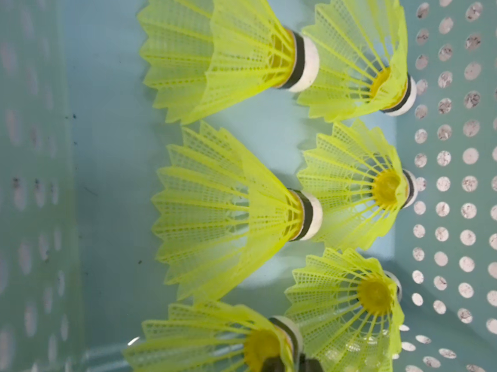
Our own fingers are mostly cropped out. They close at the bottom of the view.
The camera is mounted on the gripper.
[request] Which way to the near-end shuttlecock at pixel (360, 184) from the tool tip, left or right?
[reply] right
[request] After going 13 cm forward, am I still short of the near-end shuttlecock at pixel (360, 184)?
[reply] Nope.
